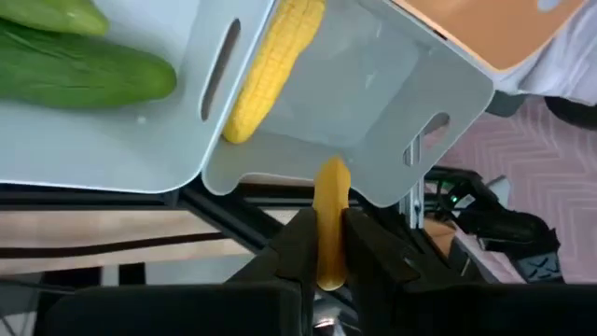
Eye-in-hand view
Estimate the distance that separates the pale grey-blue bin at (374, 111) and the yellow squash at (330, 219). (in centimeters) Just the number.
22.4

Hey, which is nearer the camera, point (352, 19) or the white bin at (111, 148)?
white bin at (111, 148)

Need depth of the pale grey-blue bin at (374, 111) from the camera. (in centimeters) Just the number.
30.2

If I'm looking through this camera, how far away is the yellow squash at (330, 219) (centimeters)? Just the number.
10.0

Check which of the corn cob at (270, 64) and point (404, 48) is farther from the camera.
point (404, 48)

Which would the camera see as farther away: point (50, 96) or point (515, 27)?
point (515, 27)

